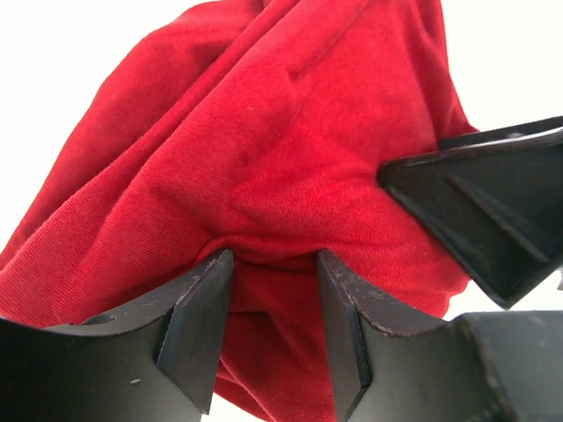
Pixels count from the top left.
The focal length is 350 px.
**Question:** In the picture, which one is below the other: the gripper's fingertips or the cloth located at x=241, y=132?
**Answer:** the gripper's fingertips

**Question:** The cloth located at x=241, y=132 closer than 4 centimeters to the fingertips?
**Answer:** no

